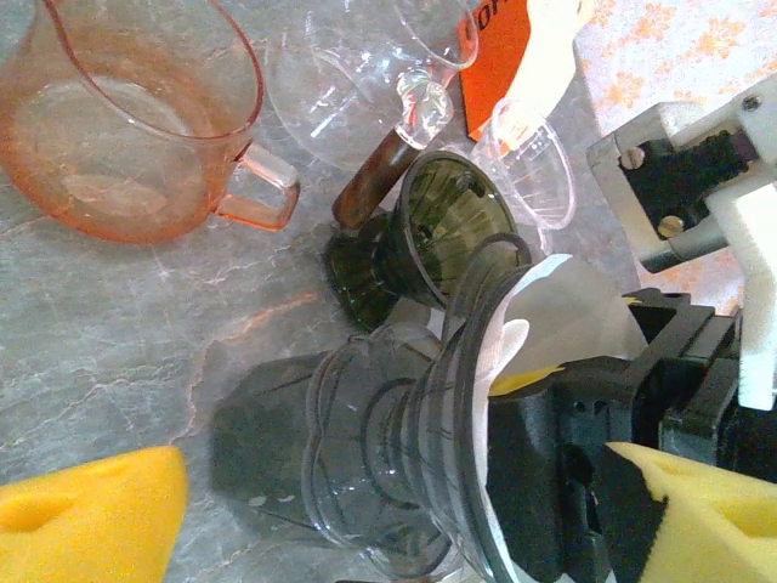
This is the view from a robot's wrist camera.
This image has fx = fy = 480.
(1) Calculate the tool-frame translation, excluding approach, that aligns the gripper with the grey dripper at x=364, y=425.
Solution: left 0.9 centimeters, down 5.1 centimeters
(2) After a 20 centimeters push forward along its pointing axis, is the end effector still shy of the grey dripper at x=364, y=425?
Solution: nope
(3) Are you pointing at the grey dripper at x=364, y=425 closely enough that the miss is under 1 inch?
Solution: nope
